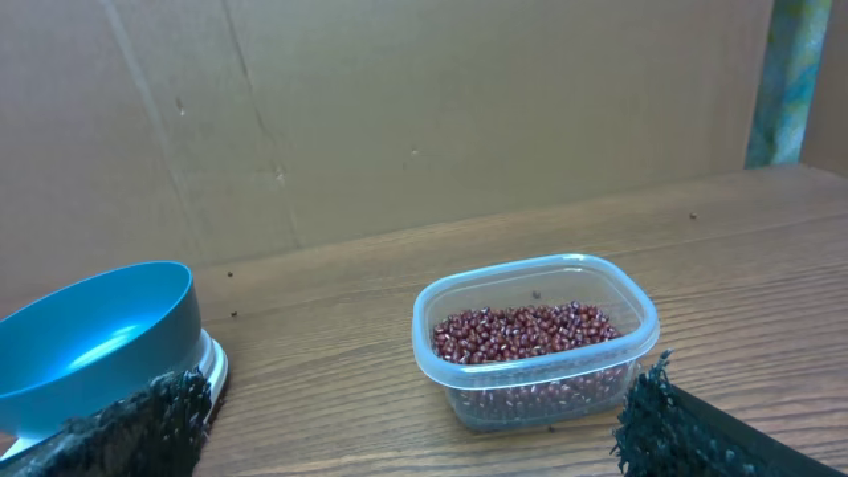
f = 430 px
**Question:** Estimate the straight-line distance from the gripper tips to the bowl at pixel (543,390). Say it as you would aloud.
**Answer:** Nineteen centimetres.

